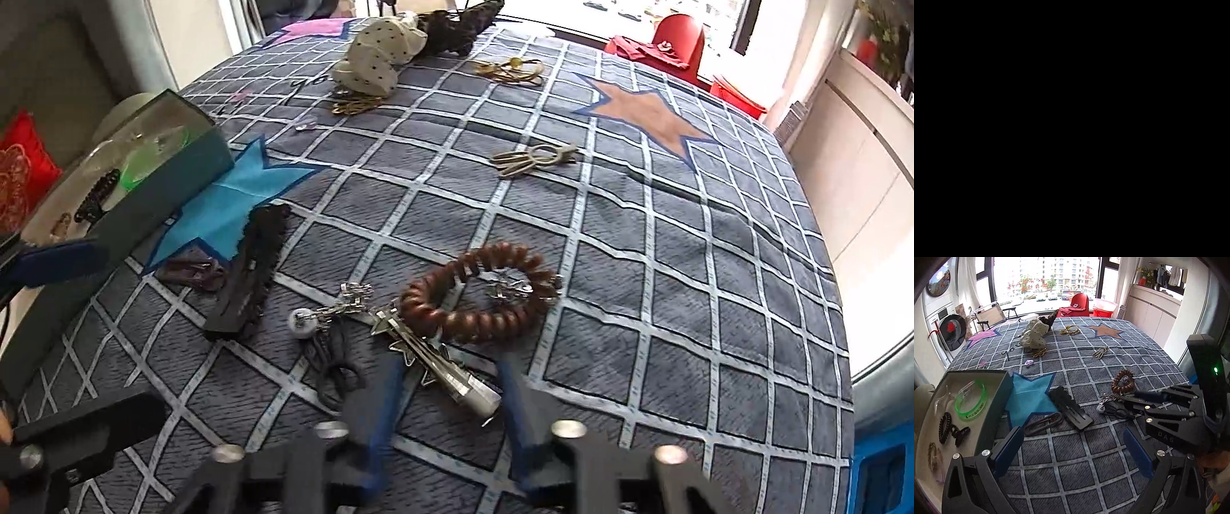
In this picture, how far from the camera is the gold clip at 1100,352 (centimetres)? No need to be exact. 27cm
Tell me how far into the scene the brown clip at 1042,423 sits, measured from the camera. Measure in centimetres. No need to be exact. 16cm
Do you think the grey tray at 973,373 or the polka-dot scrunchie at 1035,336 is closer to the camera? The grey tray
